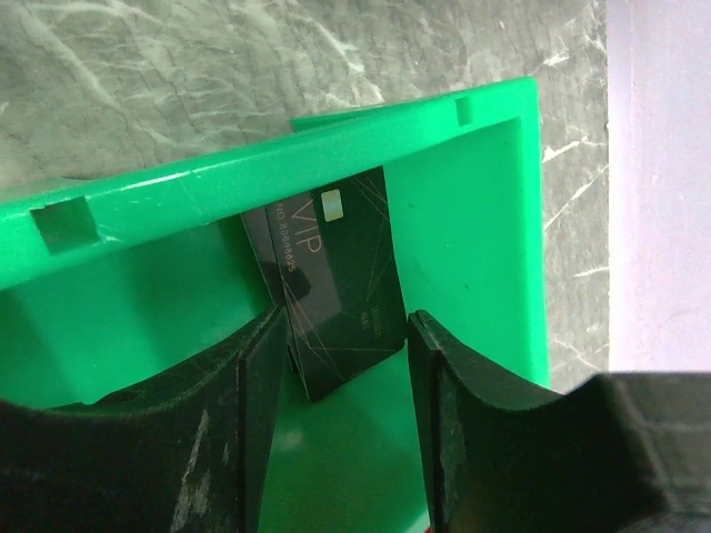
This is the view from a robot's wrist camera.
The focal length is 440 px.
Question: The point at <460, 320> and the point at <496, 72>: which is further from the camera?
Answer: point at <496, 72>

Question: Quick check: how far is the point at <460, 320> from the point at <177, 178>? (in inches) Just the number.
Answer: 5.2

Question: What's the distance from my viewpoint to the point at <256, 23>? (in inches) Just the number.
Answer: 6.0

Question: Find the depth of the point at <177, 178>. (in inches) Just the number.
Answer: 2.7

